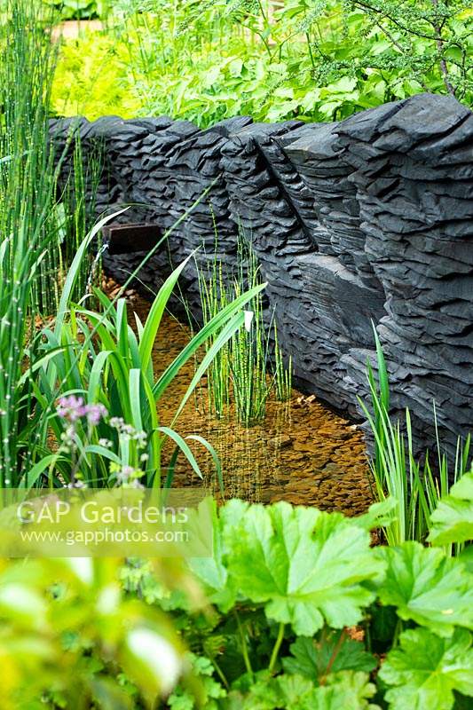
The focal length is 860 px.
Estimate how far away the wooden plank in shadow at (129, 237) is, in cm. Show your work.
Edges: (103, 238), (162, 237)
Physical span: about 29.2 cm
Span in the image = sqrt((162 - 103)^2 + (238 - 237)^2) = 59 px
Distance from the camera = focal length * physical span / span in the image = 860 * 29.2 / 59 = 425.6 cm
